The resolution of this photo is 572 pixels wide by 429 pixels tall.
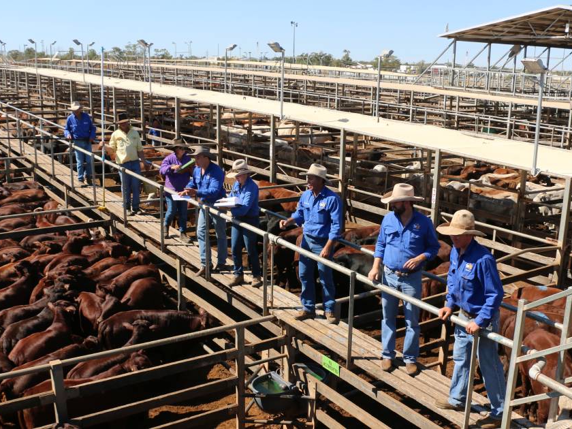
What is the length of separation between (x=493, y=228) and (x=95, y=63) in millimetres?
54525

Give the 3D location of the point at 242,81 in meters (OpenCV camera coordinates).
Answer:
(-2.80, -8.61, 40.97)

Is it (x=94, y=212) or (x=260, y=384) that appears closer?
(x=260, y=384)

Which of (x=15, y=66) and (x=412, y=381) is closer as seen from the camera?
(x=412, y=381)

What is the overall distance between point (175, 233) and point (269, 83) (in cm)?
3045

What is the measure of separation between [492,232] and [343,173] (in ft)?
10.5

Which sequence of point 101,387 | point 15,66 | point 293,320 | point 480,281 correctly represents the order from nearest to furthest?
point 480,281 < point 101,387 < point 293,320 < point 15,66

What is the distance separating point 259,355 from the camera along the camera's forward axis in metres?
8.50

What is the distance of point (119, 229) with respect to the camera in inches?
468

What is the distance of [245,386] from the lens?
23.4 feet

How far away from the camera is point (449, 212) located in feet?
44.0

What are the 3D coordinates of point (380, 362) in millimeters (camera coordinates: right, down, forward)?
(932, 1464, 6279)

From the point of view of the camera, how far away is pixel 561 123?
24.3 metres

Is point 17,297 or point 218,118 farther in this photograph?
point 218,118

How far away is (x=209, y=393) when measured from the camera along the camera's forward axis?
22.5ft

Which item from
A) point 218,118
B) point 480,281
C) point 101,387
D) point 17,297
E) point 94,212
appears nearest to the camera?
point 480,281

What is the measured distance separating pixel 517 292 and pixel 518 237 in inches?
116

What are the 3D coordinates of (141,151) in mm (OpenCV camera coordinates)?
(-2691, -1172, 11763)

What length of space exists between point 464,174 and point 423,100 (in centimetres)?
1640

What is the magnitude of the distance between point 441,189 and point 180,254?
6.37 m

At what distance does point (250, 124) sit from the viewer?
1821cm

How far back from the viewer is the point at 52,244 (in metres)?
10.9

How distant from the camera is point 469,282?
5.08m
